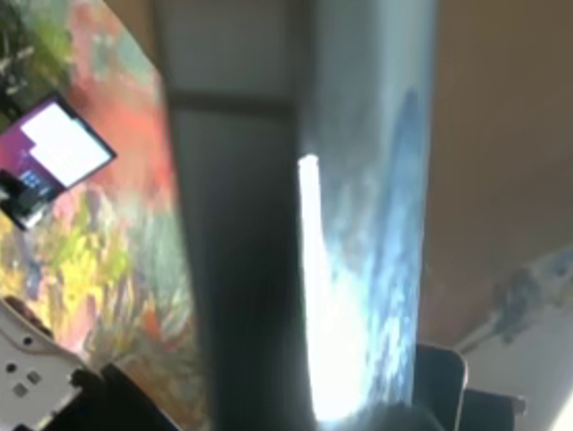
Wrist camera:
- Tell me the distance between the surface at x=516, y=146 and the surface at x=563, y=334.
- About 2415 millimetres apart.
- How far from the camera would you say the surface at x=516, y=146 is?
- Maybe 910 millimetres.
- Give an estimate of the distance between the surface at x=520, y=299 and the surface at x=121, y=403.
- My estimate is 2975 millimetres.
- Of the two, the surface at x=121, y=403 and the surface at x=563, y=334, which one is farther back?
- the surface at x=563, y=334
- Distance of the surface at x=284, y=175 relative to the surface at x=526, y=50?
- Estimated: 874 millimetres.
